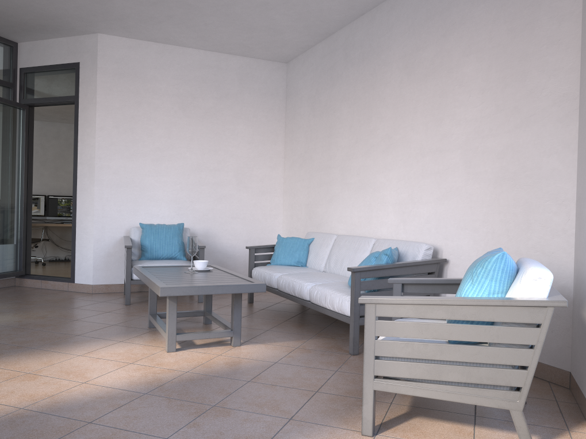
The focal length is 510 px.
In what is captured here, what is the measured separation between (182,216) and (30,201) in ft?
6.18

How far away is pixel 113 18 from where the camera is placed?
5.20m

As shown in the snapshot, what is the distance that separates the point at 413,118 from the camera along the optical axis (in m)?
4.21

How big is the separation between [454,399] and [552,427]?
2.13 ft

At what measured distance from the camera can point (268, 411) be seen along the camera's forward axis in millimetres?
2444

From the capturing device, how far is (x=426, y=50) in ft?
13.4

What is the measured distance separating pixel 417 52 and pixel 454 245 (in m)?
1.63

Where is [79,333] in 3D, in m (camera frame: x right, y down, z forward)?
(-1.62, 0.87, 3.87)

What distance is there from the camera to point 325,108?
18.4 ft

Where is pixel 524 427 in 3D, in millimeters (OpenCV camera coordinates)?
(900, 807, 1980)

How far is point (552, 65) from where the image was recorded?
302 cm

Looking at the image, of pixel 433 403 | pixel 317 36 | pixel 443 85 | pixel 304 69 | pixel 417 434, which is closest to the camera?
pixel 417 434

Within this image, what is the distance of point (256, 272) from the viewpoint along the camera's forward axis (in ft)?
16.9

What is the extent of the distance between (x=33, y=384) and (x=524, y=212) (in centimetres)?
302

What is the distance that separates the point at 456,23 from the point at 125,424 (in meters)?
3.41

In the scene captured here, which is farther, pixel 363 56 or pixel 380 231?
pixel 363 56

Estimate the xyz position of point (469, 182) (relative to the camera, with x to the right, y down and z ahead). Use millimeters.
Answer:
(1253, -263, 3618)

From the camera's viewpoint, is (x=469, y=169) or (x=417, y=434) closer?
(x=417, y=434)

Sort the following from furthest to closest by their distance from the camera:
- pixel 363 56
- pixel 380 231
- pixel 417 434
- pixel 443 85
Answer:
pixel 363 56, pixel 380 231, pixel 443 85, pixel 417 434

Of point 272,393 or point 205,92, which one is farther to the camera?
point 205,92

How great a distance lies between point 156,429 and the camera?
2.21 meters

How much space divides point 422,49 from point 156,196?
3.41 metres

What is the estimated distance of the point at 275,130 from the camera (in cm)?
656
